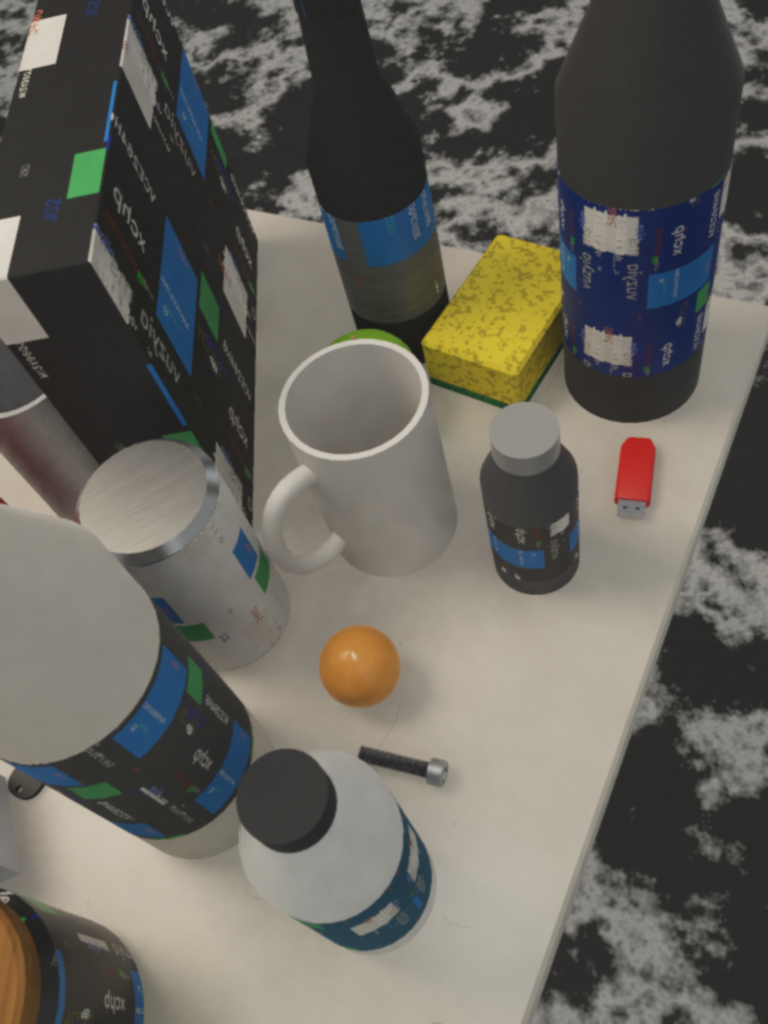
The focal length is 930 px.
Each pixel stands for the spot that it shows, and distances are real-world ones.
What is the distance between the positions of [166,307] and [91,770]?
0.718 feet

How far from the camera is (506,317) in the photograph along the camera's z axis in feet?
1.733

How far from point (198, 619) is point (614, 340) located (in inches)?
9.72

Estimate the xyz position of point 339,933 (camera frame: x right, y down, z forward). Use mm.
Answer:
(-17, 157, 346)

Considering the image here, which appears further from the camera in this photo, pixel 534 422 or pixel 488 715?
pixel 488 715

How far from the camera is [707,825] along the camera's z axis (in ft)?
3.302

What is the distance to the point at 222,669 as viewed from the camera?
479 mm

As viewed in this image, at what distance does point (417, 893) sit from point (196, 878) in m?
0.119

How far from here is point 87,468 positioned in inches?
19.73

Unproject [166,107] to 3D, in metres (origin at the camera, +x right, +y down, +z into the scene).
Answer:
(-0.114, -0.213, 0.487)

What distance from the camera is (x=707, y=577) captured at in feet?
3.800

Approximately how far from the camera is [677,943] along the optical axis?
952 mm

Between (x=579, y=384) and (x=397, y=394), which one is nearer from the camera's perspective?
(x=397, y=394)

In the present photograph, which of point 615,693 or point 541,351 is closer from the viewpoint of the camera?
point 615,693

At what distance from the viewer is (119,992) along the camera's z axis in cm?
38.1

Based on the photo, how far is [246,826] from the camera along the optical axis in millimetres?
289

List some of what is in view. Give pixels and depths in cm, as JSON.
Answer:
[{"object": "bolt", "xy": [407, 764], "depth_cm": 43.0}, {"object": "sponge", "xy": [500, 325], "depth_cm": 52.6}]

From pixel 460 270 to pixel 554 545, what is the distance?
24.7 cm
